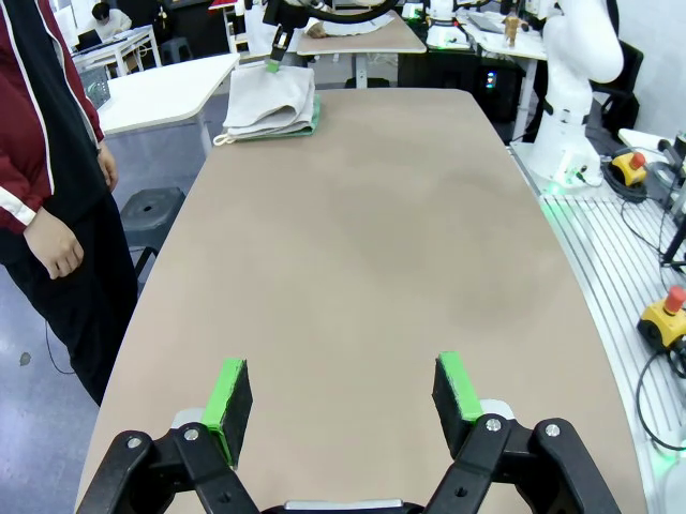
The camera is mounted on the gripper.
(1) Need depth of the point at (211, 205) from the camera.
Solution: 24.3 in
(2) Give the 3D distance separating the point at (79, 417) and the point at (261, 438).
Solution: 53.9 in
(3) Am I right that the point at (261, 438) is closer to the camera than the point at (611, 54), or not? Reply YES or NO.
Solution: YES
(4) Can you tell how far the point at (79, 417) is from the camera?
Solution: 48.0 in
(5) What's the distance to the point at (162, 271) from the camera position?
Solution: 20.4 in
